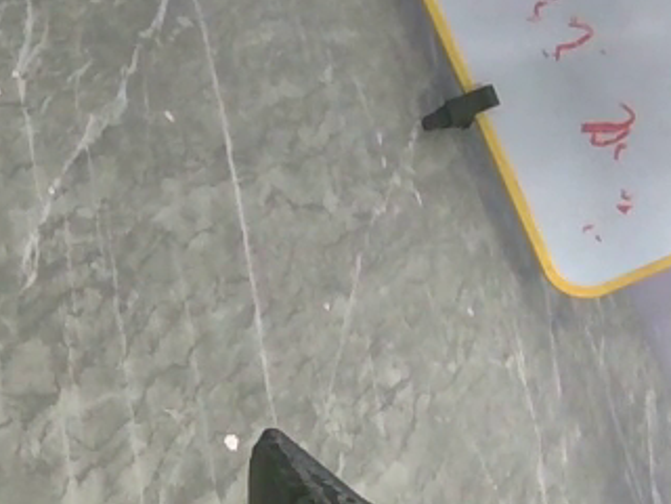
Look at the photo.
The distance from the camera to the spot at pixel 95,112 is 32.7 cm.
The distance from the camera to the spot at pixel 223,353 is 33.8 cm.
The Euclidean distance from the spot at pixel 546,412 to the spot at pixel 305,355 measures 22.2 cm.
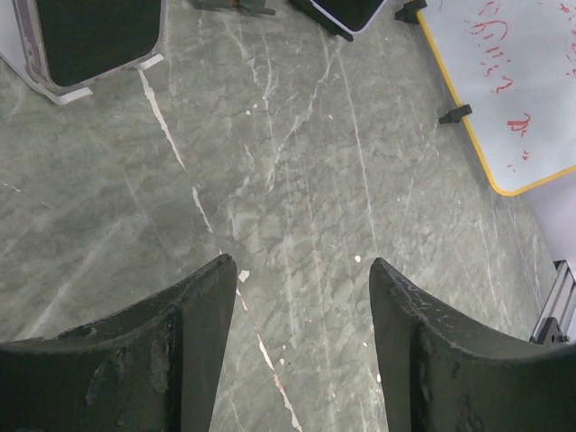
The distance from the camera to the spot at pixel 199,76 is 27.3 cm.
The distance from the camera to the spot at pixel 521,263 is 54.7 cm.
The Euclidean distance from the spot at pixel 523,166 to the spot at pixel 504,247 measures 11.4 cm.
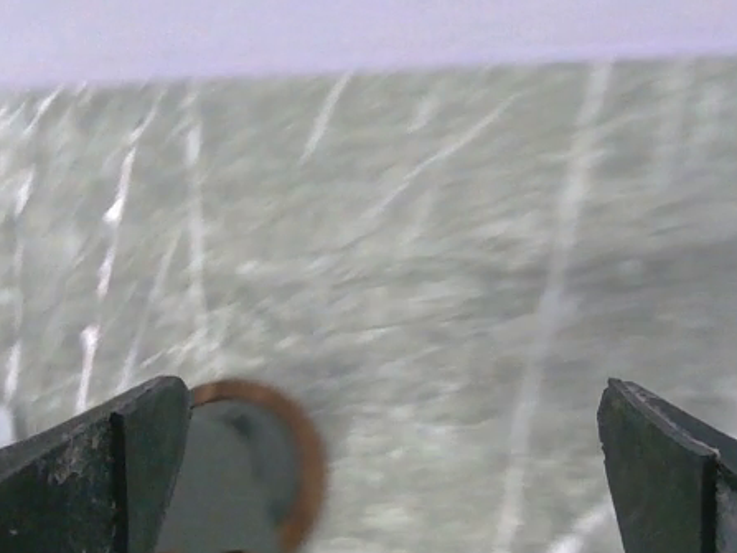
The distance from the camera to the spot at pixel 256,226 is 39.2 cm.
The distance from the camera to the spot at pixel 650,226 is 36.0 cm.
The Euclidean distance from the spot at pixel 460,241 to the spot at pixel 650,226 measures 9.8 cm.
